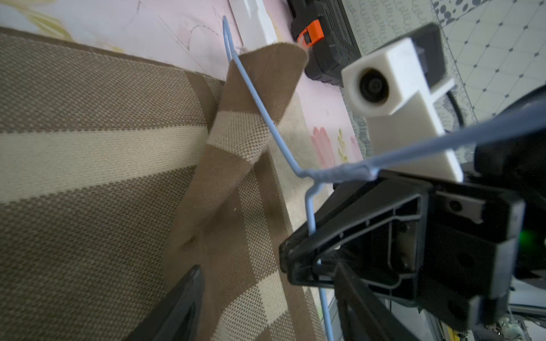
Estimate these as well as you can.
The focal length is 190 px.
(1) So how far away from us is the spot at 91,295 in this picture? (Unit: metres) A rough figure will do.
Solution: Looks like 0.10 metres.
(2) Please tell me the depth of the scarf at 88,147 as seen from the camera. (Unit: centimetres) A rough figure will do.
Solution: The depth is 11 centimetres.
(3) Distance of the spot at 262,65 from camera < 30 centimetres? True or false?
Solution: true
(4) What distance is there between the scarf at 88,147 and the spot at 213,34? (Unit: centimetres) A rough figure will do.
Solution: My estimate is 21 centimetres.
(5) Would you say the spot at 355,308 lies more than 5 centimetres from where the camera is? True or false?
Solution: true
